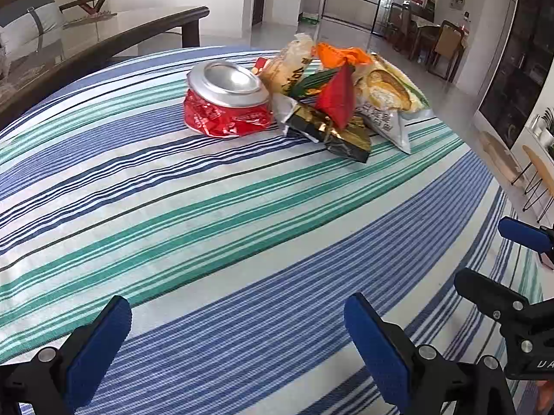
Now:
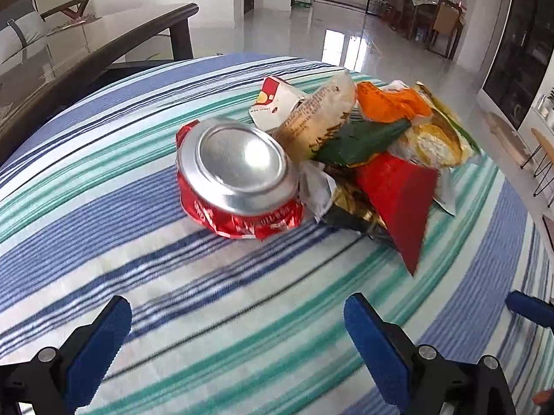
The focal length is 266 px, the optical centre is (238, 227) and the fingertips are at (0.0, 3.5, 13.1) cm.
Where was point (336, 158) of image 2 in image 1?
[300, 92]
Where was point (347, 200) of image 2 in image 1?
[305, 113]
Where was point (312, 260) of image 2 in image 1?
[279, 157]
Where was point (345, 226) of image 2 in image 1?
[302, 130]
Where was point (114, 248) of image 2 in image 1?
[128, 144]
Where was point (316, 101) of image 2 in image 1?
[284, 51]
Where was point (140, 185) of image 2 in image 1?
[153, 113]
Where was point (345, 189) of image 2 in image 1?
[305, 107]
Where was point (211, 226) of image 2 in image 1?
[204, 130]
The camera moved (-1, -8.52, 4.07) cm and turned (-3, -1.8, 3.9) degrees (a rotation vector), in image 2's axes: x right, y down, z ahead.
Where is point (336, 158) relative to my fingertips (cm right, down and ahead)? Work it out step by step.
In image 1: (300, 92)
Lens distortion: too large to triangulate
Depth by eye ≈ 14.3 cm
Right of the camera ≈ 5.7 cm
Down from the camera ≈ -4.0 cm
From the fingertips = (right, down, depth) − fingertips = (5.7, -4.0, 14.3) − (0.0, 3.5, 13.1) = (5.7, -7.5, 1.2) cm
Between the fingers? no
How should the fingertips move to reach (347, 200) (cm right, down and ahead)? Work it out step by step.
In image 1: (305, 113)
Lens distortion: too large to triangulate
Depth by eye ≈ 14.7 cm
Right of the camera ≈ 6.4 cm
Down from the camera ≈ -1.6 cm
From the fingertips = (right, down, depth) − fingertips = (6.4, -1.6, 14.7) − (0.0, 3.5, 13.1) = (6.4, -5.1, 1.6) cm
Between the fingers? no
